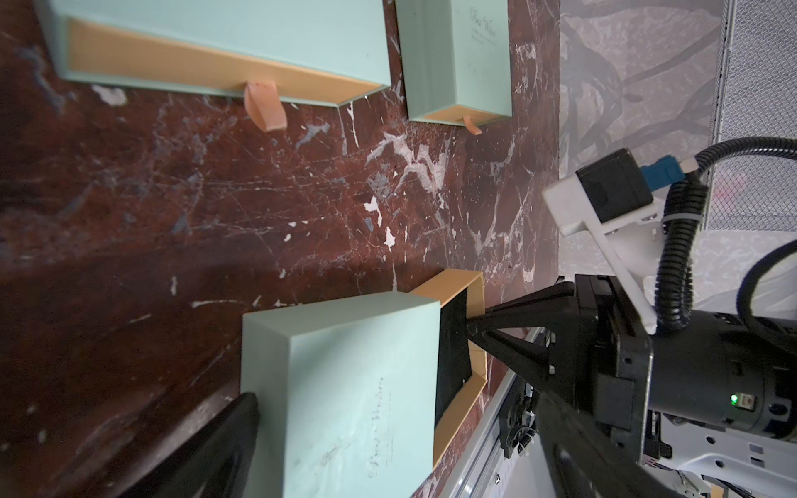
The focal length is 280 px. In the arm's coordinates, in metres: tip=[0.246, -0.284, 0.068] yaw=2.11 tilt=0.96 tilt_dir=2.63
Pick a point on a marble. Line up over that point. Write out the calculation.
Marble: at (175, 220)
Going straight down, the gripper lands at: (365, 390)
Offset right in the image ~ -0.046 m
Offset up in the image ~ 0.059 m
Image right, in the arm's axes = (cos(yaw), sin(yaw)) = (cos(2.11), sin(2.11)) = (-0.513, 0.858)
Image up, in the arm's axes = (-sin(yaw), cos(yaw)) = (-0.858, -0.513)
Move = offset right * image right + offset up * image up = -0.046 * (-0.513, 0.858) + 0.059 * (-0.858, -0.513) = (-0.027, -0.070) m
New position = tip + move = (0.246, -0.284) + (-0.027, -0.070) = (0.219, -0.354) m
Length of the move = sqrt((-0.027)**2 + (-0.070)**2) = 0.075 m
Lined up already (within 0.02 m)? 0.075 >= 0.02, so no
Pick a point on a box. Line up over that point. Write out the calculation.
Box: at (452, 33)
Going straight down, the gripper lands at: (365, 390)
Offset right in the image ~ 0.067 m
Offset up in the image ~ 0.155 m
Image right, in the arm's axes = (cos(yaw), sin(yaw)) = (cos(2.11), sin(2.11)) = (-0.513, 0.858)
Image up, in the arm's axes = (-sin(yaw), cos(yaw)) = (-0.858, -0.513)
Move = offset right * image right + offset up * image up = 0.067 * (-0.513, 0.858) + 0.155 * (-0.858, -0.513) = (-0.167, -0.022) m
New position = tip + move = (0.246, -0.284) + (-0.167, -0.022) = (0.079, -0.306) m
Length of the move = sqrt((-0.167)**2 + (-0.022)**2) = 0.168 m
Lined up already (within 0.02 m)? 0.168 >= 0.02, so no
